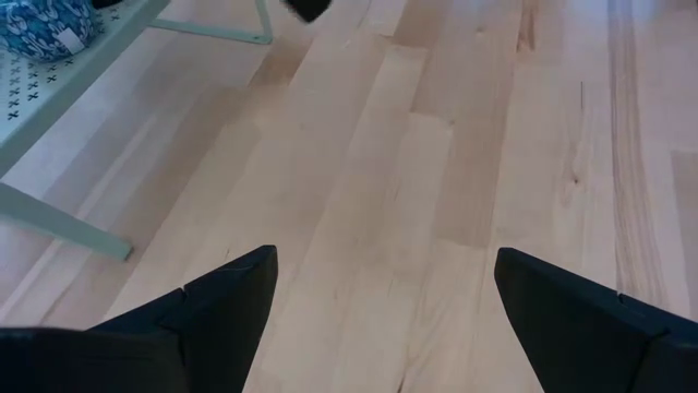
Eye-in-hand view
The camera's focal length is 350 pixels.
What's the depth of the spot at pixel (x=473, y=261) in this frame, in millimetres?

278 millimetres.

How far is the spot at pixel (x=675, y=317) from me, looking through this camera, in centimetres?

6.4 centimetres.

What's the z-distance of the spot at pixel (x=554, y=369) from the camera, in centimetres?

8.0 centimetres.

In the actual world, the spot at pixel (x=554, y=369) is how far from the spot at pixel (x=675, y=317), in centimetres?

2.7 centimetres.

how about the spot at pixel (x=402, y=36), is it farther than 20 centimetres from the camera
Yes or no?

Yes.

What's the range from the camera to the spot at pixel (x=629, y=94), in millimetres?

349 millimetres.

